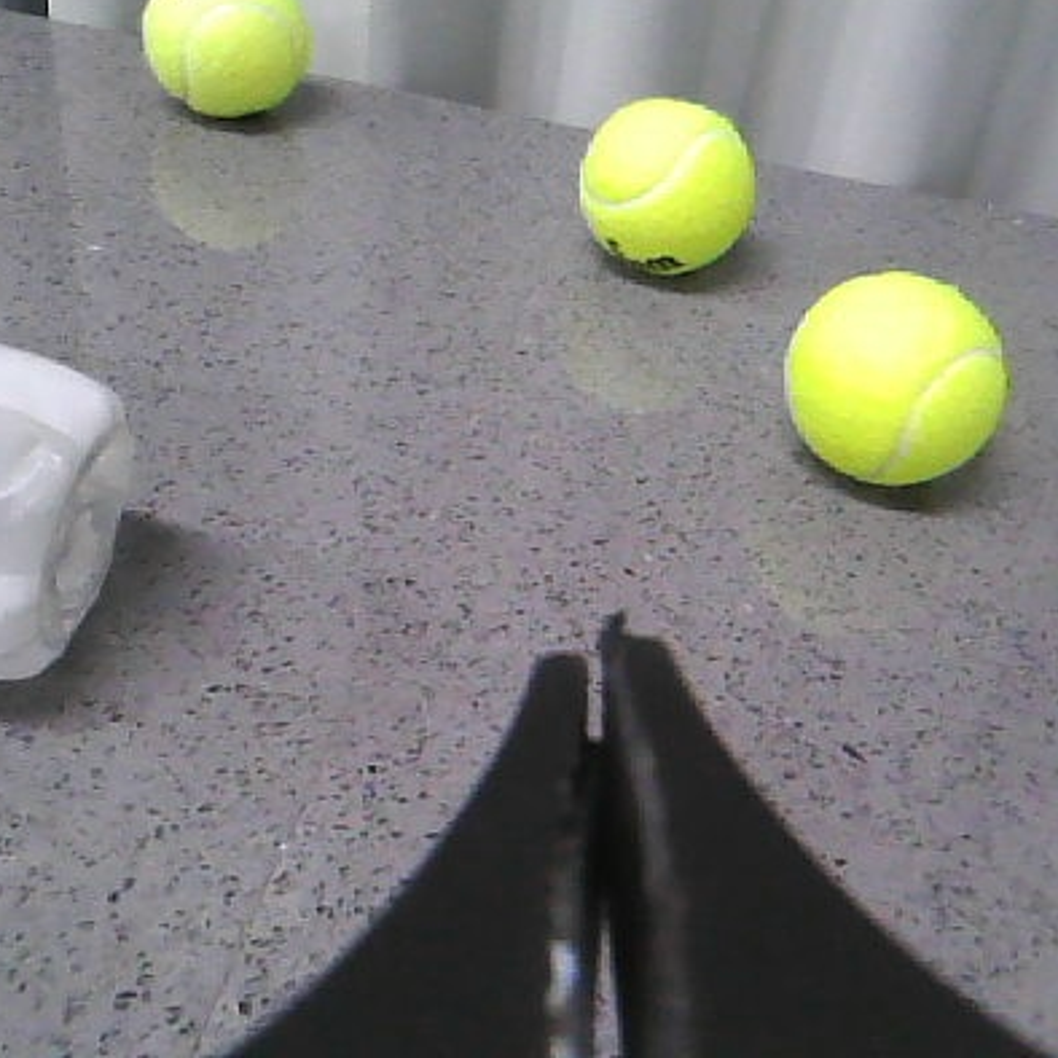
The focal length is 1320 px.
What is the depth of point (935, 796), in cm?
32.1
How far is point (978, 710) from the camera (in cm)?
34.7
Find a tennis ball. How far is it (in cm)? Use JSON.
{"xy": [895, 366], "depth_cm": 39.0}
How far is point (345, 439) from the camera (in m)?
0.405
